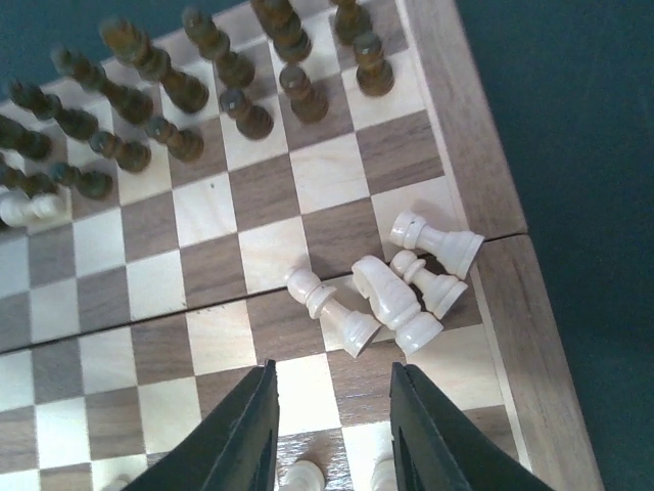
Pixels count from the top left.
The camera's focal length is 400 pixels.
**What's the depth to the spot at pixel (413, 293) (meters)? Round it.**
Approx. 0.15m

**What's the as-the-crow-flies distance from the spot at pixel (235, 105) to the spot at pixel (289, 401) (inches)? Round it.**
Approx. 5in

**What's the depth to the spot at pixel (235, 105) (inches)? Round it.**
Approx. 6in

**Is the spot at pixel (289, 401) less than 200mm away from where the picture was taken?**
Yes

